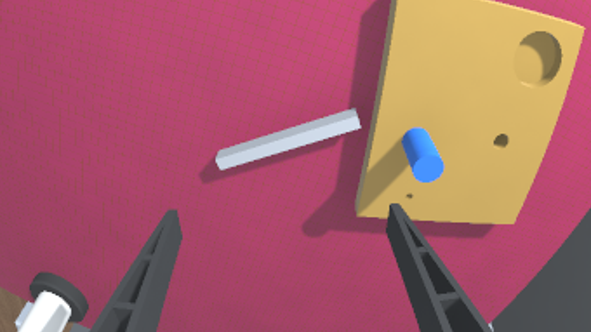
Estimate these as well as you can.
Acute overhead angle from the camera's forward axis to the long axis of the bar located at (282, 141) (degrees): 65
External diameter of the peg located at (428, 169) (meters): 0.02
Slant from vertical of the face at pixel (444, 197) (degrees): 90
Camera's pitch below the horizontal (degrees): 58
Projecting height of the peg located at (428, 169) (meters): 0.04
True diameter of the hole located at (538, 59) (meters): 0.05
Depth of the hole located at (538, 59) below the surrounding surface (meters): 0.01
